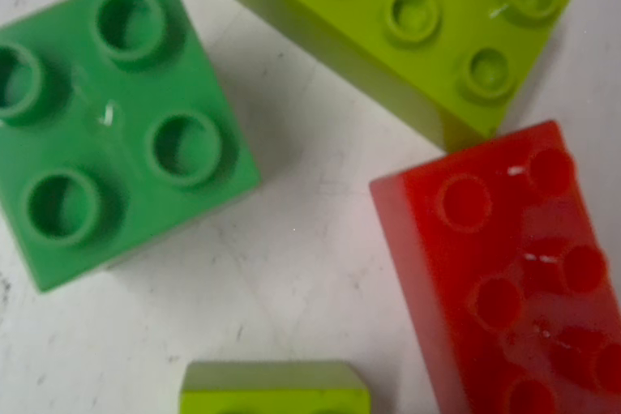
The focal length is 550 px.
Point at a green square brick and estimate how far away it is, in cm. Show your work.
Location: (92, 107)
Opposite edges: (48, 7), (151, 238)
Size in the image = sqrt((151 - 48)^2 + (238 - 7)^2) = 253 px
Physical size: about 3.1 cm
Distance = focal length * physical size / size in the image = 550 * 3.1 / 253 = 6.7 cm
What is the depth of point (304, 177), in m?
0.112
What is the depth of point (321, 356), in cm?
11.0
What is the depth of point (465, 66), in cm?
9.3
